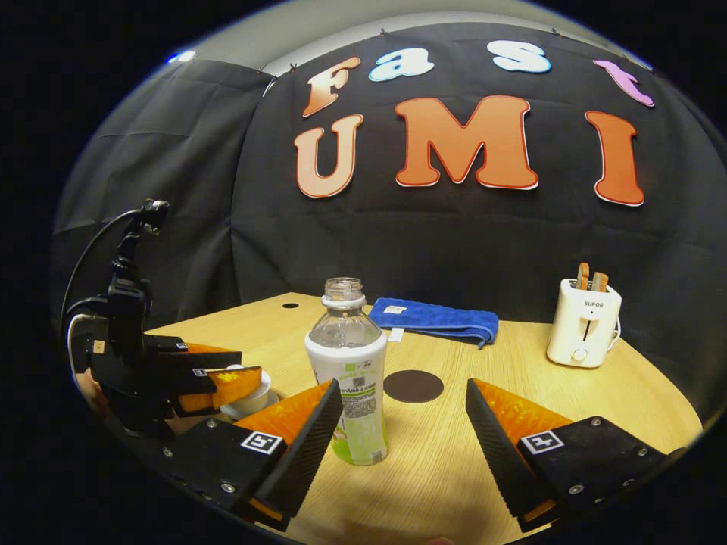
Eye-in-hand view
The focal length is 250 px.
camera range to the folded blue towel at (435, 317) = 50 centimeters
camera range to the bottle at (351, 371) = 13 centimeters
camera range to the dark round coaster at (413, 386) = 31 centimeters
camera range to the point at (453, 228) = 52 centimeters
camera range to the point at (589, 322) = 24 centimeters
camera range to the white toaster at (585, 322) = 25 centimeters
